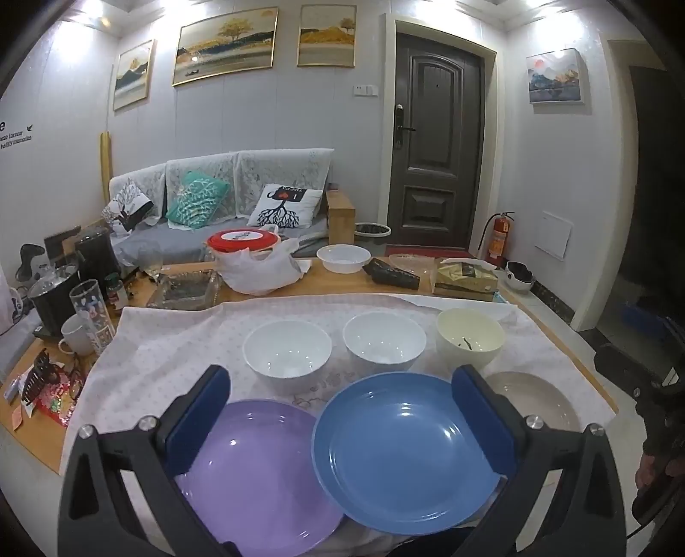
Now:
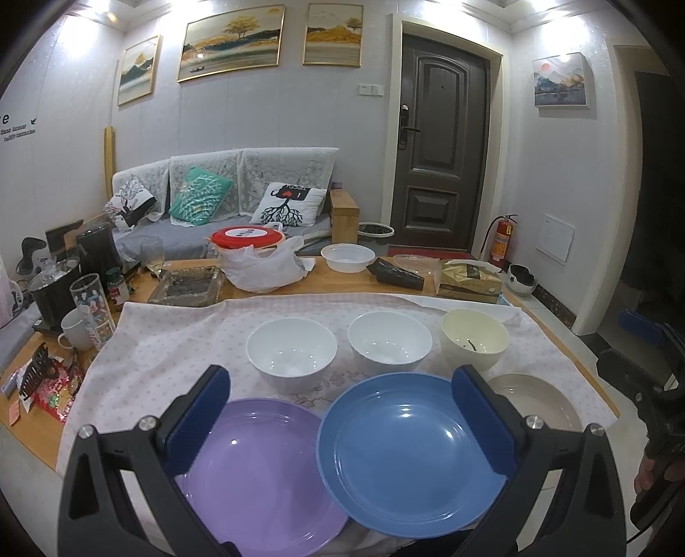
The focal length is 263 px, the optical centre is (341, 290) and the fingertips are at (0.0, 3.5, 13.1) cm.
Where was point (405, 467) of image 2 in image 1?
[401, 466]
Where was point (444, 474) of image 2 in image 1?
[440, 474]
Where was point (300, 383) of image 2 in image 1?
[297, 384]
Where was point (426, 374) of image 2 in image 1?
[422, 374]
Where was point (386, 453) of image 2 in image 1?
[382, 453]
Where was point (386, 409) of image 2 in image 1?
[383, 408]
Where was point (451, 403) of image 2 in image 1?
[450, 403]
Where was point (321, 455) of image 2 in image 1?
[316, 455]
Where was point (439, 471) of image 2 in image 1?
[435, 471]
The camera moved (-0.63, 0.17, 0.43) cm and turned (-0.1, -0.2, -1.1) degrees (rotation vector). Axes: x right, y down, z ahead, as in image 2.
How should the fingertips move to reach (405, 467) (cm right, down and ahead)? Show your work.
Same point in image 1: (401, 466)
Lens distortion: too large to triangulate
Estimated depth ≈ 21.9 cm
Right of the camera ≈ 6.6 cm
Down from the camera ≈ 18.2 cm
Offset = (right, down, depth) - fingertips = (6.6, 18.2, 21.9) - (0.0, 3.5, 13.1) = (6.6, 14.7, 8.8) cm
Between the fingers? no
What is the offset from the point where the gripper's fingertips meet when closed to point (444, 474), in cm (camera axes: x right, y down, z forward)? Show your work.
Same point in image 1: (440, 474)
Lens distortion: too large to triangulate
Estimated depth ≈ 20.6 cm
Right of the camera ≈ 10.7 cm
Down from the camera ≈ 19.1 cm
Offset = (right, down, depth) - fingertips = (10.7, 19.1, 20.6) - (0.0, 3.5, 13.1) = (10.7, 15.6, 7.5) cm
Between the fingers? no
